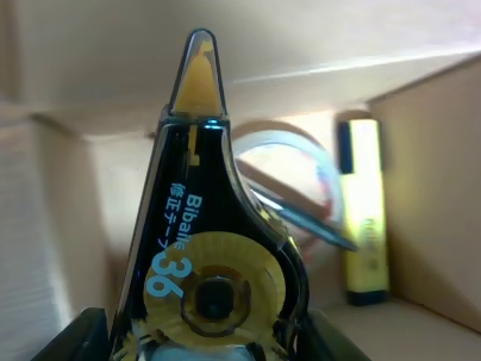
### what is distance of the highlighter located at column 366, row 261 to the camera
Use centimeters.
24.1

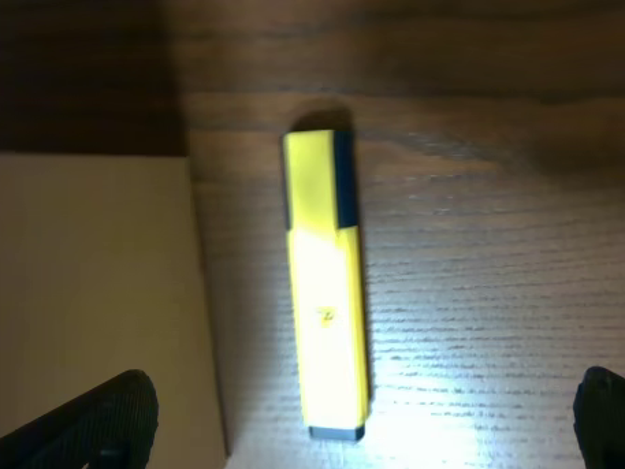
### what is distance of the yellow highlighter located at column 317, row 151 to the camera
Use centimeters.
14.6

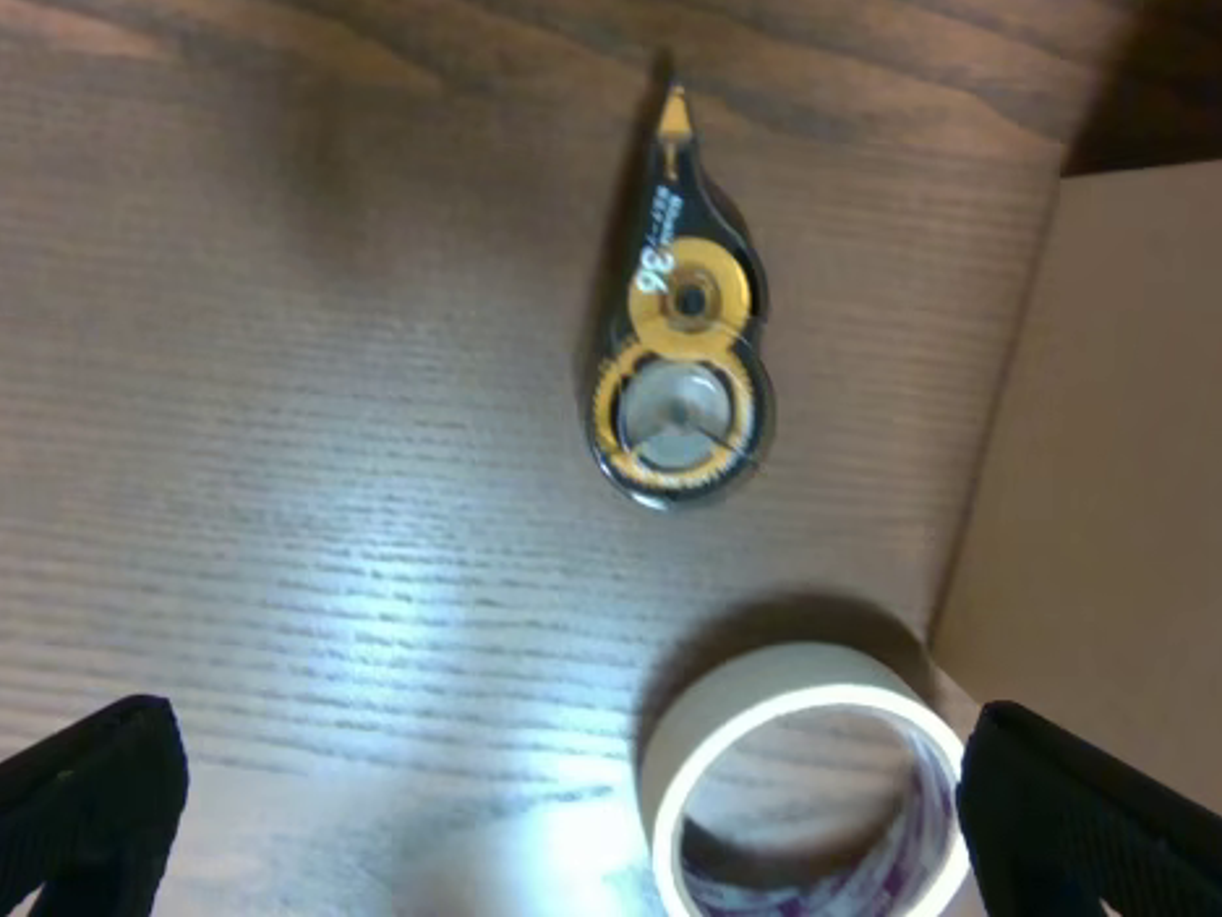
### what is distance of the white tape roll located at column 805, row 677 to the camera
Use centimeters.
21.9

